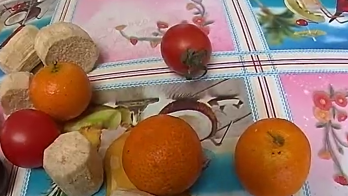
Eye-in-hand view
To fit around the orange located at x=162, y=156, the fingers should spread 3.5 centimeters.
